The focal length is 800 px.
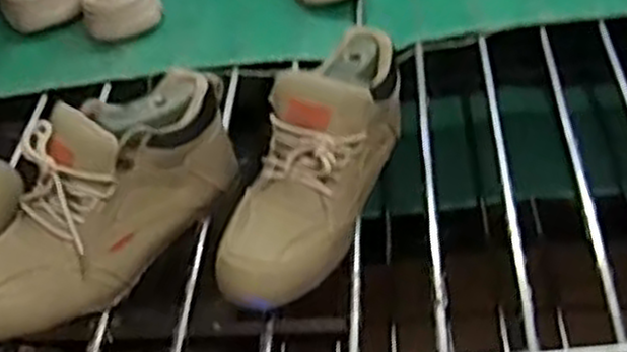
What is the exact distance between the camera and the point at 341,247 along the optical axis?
68.1 cm

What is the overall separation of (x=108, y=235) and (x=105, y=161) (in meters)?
0.06

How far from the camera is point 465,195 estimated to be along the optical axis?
1192 mm

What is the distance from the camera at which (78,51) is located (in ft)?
3.27

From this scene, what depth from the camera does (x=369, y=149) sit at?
699mm

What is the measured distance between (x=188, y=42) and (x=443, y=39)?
306mm

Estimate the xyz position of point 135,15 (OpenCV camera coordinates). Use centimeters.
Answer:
(-20.4, -18.8, 99.0)

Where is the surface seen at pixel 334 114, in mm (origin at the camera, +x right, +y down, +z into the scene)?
(19, -51, 663)

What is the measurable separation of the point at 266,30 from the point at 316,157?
36.6 centimetres

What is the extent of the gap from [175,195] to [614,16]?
0.55m

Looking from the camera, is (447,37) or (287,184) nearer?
(287,184)

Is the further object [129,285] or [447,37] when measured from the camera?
[447,37]

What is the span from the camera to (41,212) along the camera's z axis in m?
0.69

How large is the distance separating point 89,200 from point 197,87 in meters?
0.14

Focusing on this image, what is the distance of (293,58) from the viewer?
36.13 inches

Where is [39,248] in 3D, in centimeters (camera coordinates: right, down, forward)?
(-21.5, 5.8, 67.3)

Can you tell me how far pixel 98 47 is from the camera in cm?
99.5

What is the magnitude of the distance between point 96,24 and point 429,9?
395 millimetres

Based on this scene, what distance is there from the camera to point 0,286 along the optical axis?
658mm

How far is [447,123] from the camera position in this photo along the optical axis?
1.32 metres
